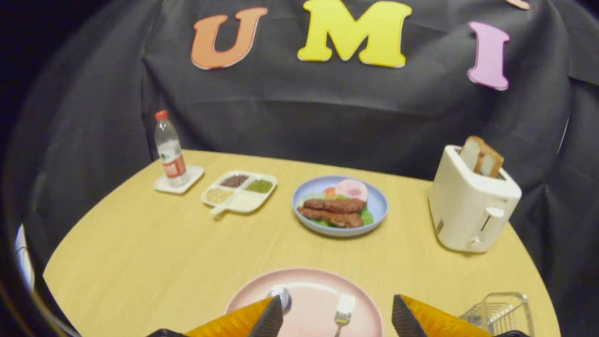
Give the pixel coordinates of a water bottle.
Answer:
(169, 150)

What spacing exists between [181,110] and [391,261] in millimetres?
933

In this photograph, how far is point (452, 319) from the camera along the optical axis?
0.07 metres

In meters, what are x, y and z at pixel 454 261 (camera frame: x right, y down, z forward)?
(0.275, 0.188, 0.305)

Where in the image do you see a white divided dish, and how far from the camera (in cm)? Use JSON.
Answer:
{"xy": [239, 192], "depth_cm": 50.9}

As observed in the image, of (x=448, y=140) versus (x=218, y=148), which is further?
(x=218, y=148)

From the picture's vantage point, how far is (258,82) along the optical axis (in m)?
0.70

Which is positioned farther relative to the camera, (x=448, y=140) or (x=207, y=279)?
(x=448, y=140)

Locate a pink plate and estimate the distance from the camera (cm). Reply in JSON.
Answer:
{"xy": [312, 293], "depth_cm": 27.0}

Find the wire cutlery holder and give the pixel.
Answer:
[500,312]

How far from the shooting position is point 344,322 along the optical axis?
0.723 feet

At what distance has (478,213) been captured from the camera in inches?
11.00

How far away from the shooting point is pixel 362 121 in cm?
68.0

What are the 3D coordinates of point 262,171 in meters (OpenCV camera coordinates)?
(-0.106, 0.007, 0.638)

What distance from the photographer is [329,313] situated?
23.7 centimetres

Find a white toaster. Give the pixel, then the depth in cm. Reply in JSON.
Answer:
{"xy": [473, 205], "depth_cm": 28.4}

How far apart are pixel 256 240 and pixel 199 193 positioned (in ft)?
0.80

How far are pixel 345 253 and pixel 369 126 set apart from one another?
1.576 feet

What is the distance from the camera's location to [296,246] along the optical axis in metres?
0.37

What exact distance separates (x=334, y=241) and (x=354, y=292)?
13.3 centimetres

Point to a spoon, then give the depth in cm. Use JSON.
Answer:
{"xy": [286, 304], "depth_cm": 25.0}

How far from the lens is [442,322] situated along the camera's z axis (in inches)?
2.81

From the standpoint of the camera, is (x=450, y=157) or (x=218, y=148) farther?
(x=218, y=148)
